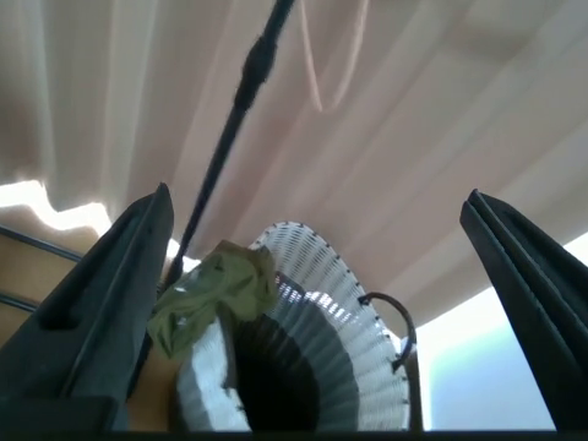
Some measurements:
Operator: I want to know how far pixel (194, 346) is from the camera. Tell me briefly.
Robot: The photo places pixel (194, 346) at a depth of 62.5 centimetres.
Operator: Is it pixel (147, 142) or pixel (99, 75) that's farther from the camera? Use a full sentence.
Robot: Depth comparison of pixel (147, 142) and pixel (99, 75): the farther is pixel (147, 142).
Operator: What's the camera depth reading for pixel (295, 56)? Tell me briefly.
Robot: The scene depth at pixel (295, 56) is 70.5 centimetres.
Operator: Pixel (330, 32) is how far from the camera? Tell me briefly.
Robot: The z-distance from the camera to pixel (330, 32) is 66.9 centimetres.
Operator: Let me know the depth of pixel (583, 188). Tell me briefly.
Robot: The distance from the camera to pixel (583, 188) is 88.3 centimetres.
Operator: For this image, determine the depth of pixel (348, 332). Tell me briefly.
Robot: The range from the camera to pixel (348, 332) is 77.3 centimetres.
